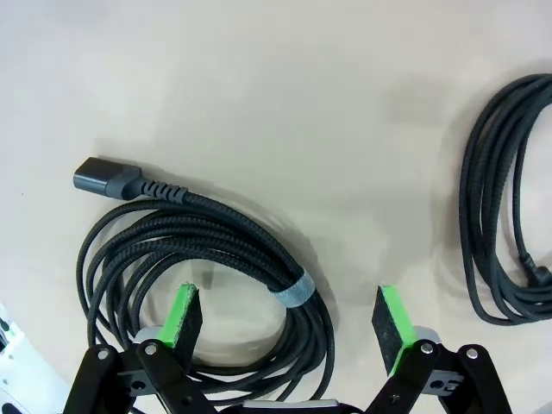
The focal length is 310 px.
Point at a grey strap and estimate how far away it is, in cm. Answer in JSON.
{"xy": [297, 293], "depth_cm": 13.2}
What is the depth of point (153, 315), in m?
0.168
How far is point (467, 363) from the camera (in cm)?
7.9
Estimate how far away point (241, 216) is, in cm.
13.0
